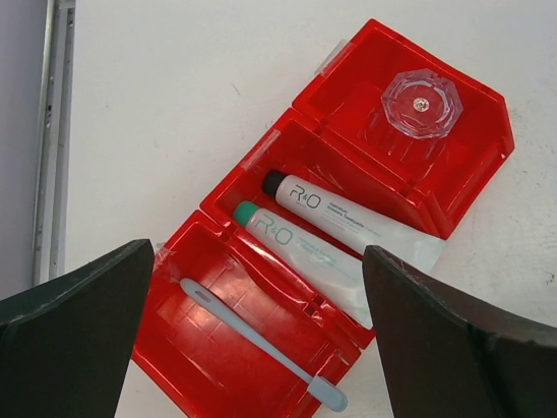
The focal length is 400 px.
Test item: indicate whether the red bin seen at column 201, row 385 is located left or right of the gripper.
left

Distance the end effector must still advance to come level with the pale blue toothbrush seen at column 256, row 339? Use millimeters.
approximately 46 mm

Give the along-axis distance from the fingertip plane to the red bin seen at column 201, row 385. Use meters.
approximately 0.013 m

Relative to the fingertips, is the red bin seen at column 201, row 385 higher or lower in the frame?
lower

